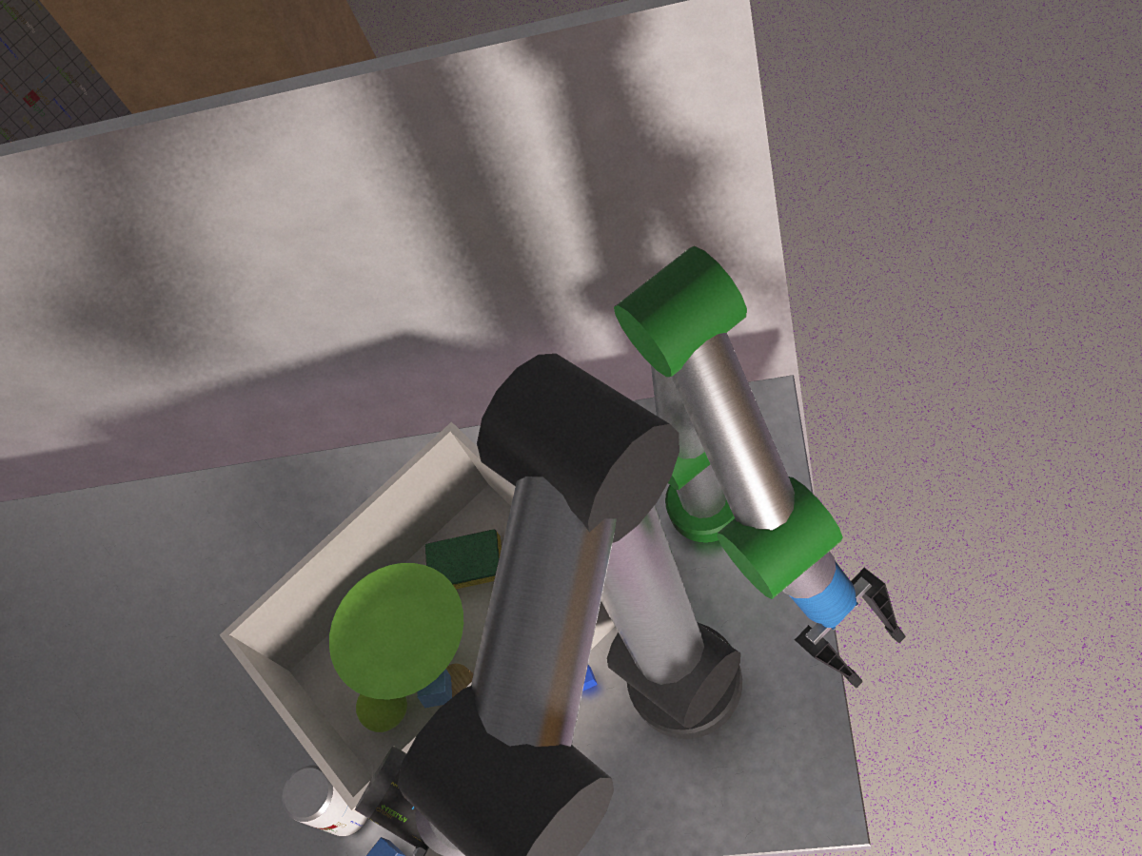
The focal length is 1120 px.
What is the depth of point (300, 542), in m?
1.66
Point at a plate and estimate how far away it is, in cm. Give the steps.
Pixel: (396, 631)
Opposite edges: (345, 682), (447, 580)
Span in pixels = sqrt((447 - 345)^2 + (682 - 580)^2) = 144 px
Physical span ≈ 18.2 cm
Depth = focal length * physical span / span in pixels = 1120 * 18.2 / 144 = 141.6 cm
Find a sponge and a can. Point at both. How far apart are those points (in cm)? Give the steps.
Sponge: at (466, 557), depth ≈ 155.1 cm
Can: at (319, 803), depth ≈ 133.9 cm
Offset in the image plane ≈ 31.0 cm
Depth offset = 155.1 - 133.9 = 21.2 cm
Distance = sqrt(offset in the image plane^2 + depth offset^2) = sqrt(31.0^2 + 21.2^2) = 37.6 cm
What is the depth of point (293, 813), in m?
1.34
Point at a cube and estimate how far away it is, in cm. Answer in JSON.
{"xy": [437, 691], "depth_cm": 141.4}
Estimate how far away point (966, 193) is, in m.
2.64
